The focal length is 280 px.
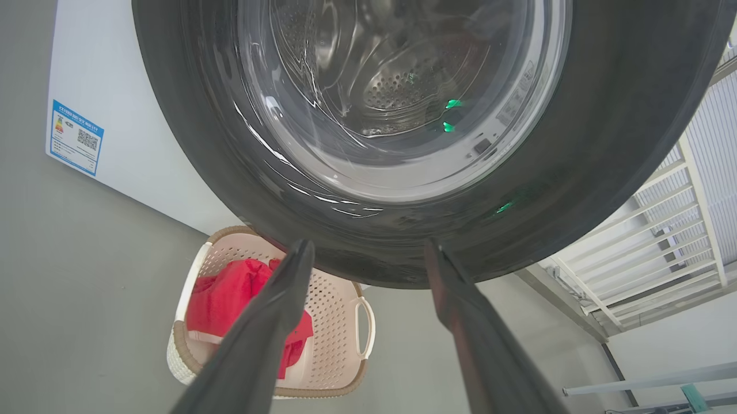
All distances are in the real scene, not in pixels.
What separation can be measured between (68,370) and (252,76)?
1.355 feet

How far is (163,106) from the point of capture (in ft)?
1.04

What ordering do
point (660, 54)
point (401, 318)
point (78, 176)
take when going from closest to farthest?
point (660, 54) < point (78, 176) < point (401, 318)

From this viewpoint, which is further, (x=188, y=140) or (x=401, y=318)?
(x=401, y=318)

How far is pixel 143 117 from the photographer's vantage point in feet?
1.21

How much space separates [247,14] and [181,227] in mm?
386

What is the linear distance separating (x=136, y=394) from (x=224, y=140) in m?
0.34

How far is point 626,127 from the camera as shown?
0.758 ft

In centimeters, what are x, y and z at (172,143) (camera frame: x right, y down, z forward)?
(-27.8, -7.9, 39.3)

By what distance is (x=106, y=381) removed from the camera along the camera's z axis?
324 mm

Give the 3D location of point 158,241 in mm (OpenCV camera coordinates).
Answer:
(-353, 73, 465)

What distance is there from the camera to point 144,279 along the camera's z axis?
0.42 metres

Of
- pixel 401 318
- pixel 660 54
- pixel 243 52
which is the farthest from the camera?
pixel 401 318

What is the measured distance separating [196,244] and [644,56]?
63.9cm

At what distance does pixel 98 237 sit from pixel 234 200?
260 mm

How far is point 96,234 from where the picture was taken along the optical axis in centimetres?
40.9

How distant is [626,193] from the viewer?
233mm

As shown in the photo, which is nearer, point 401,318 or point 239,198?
point 239,198

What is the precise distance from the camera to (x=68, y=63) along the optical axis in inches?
12.76

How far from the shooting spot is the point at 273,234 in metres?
0.35

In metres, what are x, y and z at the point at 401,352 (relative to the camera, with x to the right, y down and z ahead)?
(0.088, 0.396, 0.717)

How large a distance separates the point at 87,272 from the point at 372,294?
1.913ft

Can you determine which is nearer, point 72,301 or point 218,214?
point 72,301
